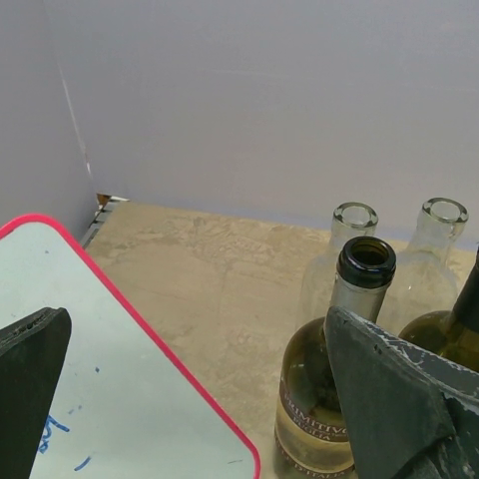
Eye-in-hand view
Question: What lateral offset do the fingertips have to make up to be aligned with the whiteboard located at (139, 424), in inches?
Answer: 2.0 inches left.

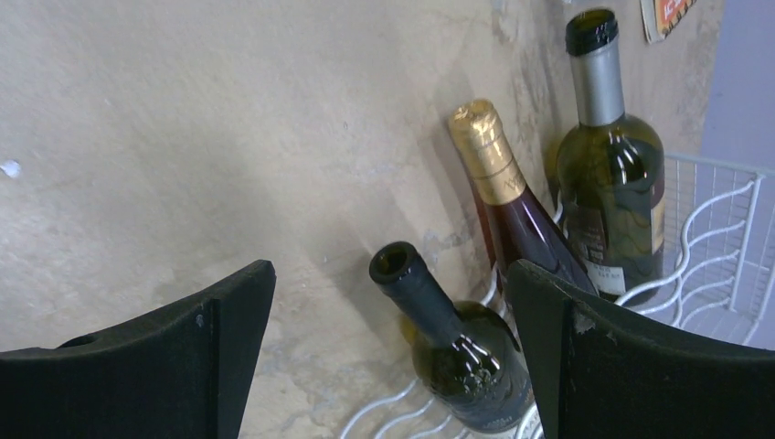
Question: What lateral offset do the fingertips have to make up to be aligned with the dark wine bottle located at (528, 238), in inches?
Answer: 3.7 inches right.

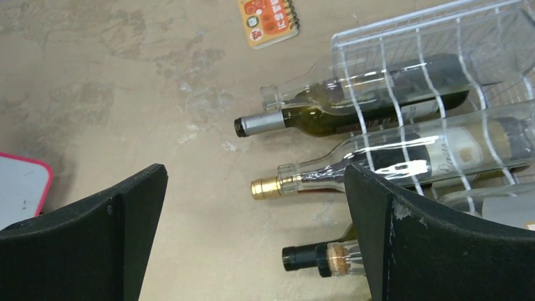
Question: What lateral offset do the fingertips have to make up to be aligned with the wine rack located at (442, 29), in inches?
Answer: 7.8 inches right.

